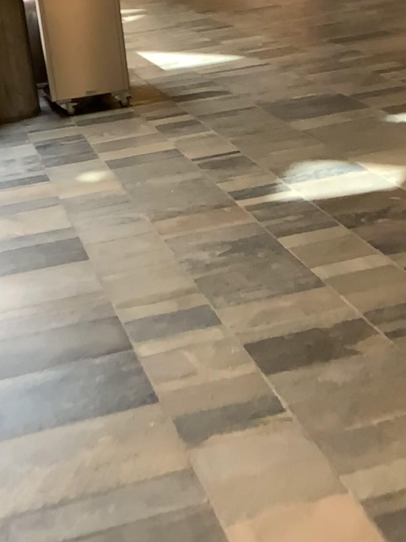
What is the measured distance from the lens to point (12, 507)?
2.37m

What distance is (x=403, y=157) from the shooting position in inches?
184

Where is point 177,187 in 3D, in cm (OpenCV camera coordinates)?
(-13, -43, 458)

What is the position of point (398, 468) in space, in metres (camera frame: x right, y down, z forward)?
(0.50, 0.50, 2.39)

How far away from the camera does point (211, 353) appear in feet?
9.92

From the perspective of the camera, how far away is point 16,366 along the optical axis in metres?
3.05

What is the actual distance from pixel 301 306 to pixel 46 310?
956 millimetres

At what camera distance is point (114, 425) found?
8.81 feet

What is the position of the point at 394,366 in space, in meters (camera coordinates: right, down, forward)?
(0.59, 0.29, 2.84)

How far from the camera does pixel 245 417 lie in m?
2.66

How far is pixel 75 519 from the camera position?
7.59ft

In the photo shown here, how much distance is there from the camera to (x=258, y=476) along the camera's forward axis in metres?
2.40

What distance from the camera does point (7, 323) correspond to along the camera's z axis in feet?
11.0
